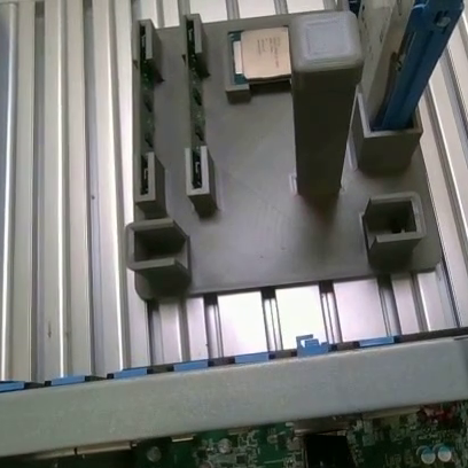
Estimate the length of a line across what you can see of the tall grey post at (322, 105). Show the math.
Real span ≈ 2.8 cm
Endpoints: (294, 106), (353, 104)
Span in the image = sqrt((353 - 294)^2 + (106 - 104)^2) = 59 px
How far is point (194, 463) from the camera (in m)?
0.262
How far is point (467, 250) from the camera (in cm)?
31.2
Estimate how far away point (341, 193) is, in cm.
32.0
